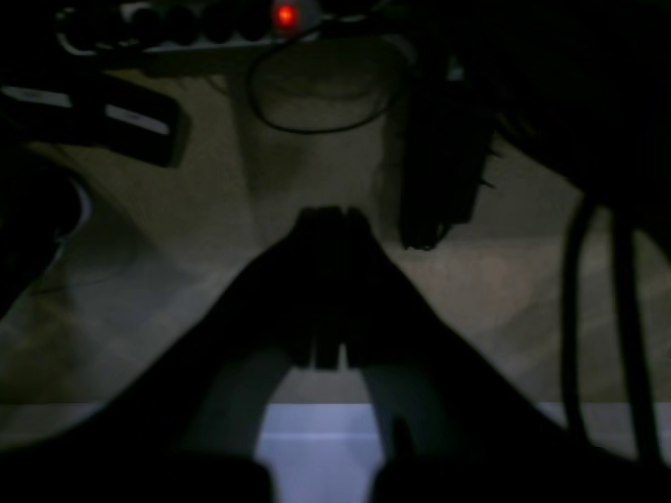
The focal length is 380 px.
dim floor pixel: column 182, row 279
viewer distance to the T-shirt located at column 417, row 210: T-shirt not visible
